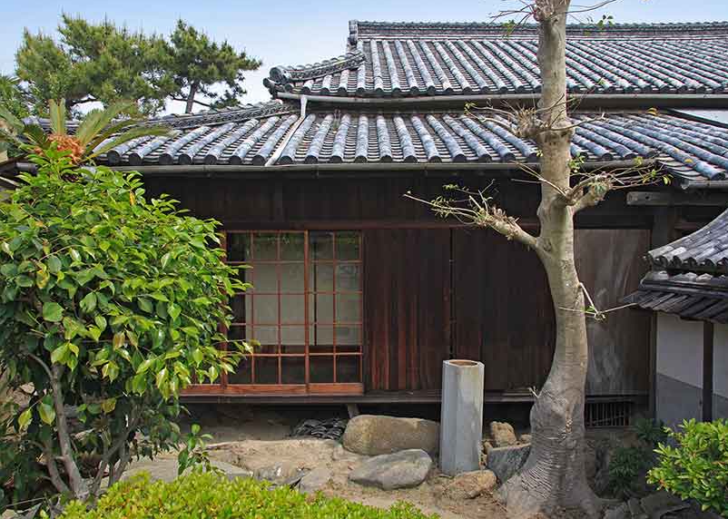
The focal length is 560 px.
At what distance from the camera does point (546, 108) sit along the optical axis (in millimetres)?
4696

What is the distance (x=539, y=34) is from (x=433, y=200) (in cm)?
260

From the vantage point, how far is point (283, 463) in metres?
6.20

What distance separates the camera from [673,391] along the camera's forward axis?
6128 millimetres

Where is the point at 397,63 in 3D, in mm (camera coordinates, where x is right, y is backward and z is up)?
(631, -10659, 3725)

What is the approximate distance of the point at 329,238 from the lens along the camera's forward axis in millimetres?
7769

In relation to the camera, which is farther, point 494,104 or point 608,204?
point 494,104

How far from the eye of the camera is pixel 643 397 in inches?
286

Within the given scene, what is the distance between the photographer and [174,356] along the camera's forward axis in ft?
11.4

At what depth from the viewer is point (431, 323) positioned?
7.18 meters

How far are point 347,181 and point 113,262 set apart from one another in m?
3.89

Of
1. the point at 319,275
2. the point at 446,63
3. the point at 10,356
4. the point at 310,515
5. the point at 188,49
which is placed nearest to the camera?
the point at 310,515

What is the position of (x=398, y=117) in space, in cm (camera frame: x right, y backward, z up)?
(52, -833, 210)

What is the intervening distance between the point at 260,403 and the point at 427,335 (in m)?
2.28

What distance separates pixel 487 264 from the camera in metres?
7.14

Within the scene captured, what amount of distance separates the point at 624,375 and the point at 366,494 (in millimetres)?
3938

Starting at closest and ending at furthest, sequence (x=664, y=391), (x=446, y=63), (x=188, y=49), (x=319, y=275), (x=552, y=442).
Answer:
(x=552, y=442), (x=664, y=391), (x=319, y=275), (x=446, y=63), (x=188, y=49)

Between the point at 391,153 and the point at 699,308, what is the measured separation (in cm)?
340

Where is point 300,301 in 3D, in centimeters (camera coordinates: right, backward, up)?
(-92, -826, -62)

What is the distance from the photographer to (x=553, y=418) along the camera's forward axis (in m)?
4.95

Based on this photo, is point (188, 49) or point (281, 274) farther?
point (188, 49)

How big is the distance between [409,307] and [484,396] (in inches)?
58.1

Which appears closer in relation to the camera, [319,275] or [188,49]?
[319,275]
